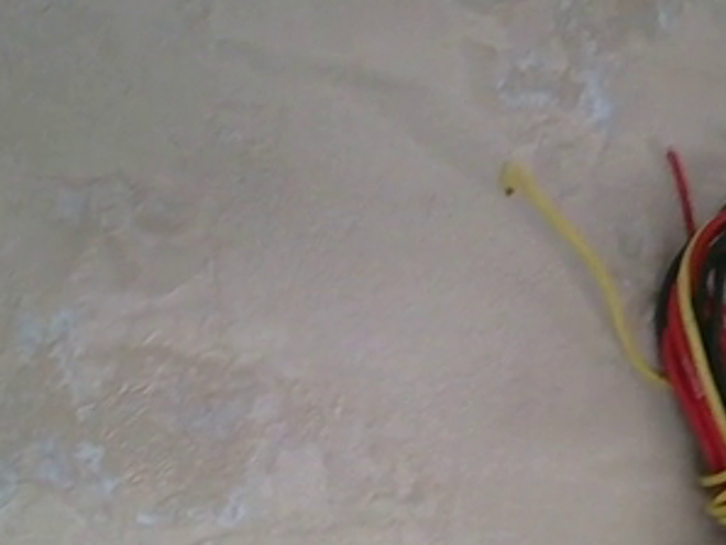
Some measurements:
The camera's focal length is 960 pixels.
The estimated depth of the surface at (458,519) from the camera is 26.1 centimetres.
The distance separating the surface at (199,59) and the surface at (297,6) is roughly 3.2 centimetres.
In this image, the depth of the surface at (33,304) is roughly 23.0 centimetres.
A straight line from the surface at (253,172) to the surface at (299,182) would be 1.3 centimetres long.
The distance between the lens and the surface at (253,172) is 25.3 centimetres.
